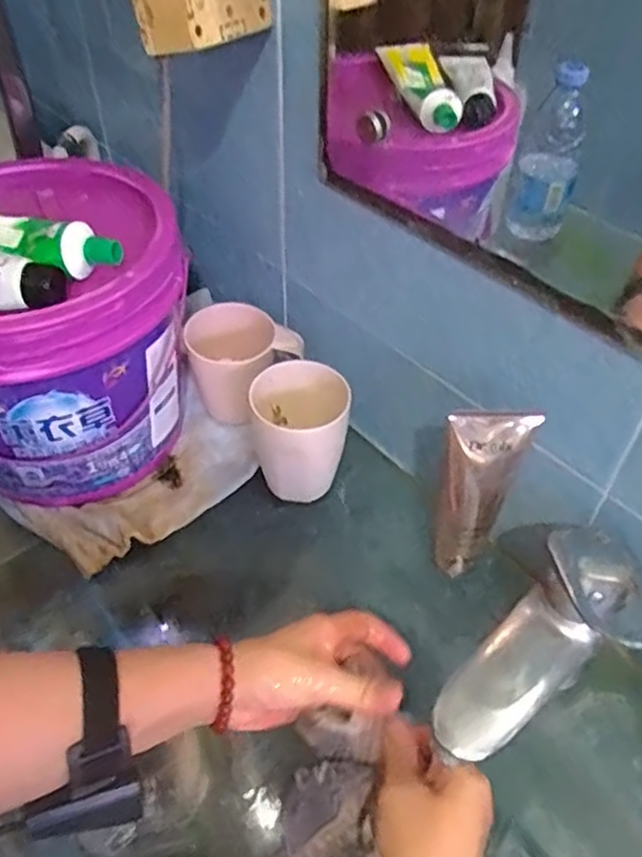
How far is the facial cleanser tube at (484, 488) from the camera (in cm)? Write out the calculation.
Edges: (526, 412), (449, 576)
Physical size ~ 12.8 cm
Size in pixels = sqrt((526 - 449)**2 + (576 - 412)**2) = 181 px
Focal length ~ 680 px
Distance = focal length * physical size / size in pixels = 680 * 12.8 / 181 = 48.1 cm
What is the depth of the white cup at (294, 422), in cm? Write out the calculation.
Edges: (301, 359), (300, 503)
Physical size ~ 11.6 cm
Size in pixels = sqrt((301 - 300)**2 + (503 - 359)**2) = 144 px
Distance = focal length * physical size / size in pixels = 680 * 11.6 / 144 = 54.8 cm
